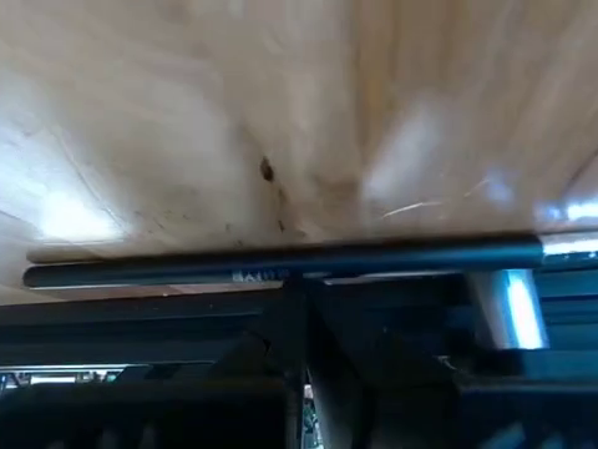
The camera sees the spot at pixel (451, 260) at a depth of 4 inches.
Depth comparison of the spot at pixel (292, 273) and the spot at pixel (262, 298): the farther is the spot at pixel (262, 298).
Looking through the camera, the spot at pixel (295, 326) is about 3 inches away.
